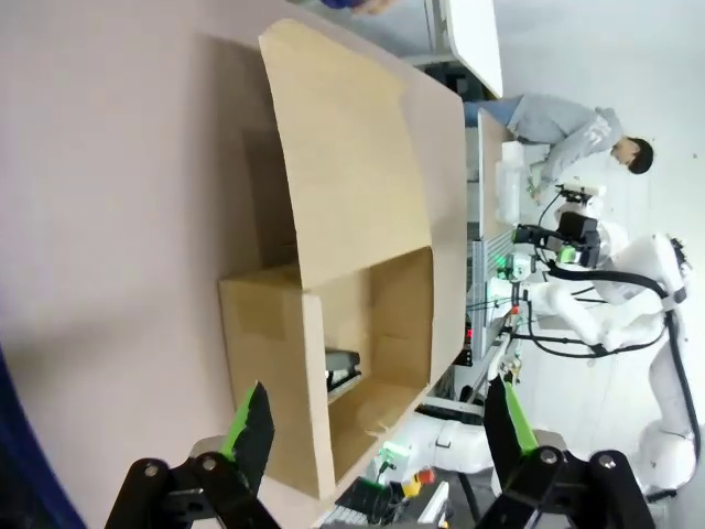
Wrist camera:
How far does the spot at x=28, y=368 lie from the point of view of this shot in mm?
174

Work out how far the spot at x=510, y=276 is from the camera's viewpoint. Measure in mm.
1962

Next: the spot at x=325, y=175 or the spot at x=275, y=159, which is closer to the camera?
spot at x=325, y=175

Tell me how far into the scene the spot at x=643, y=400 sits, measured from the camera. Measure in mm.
2711

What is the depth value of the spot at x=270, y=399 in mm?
301

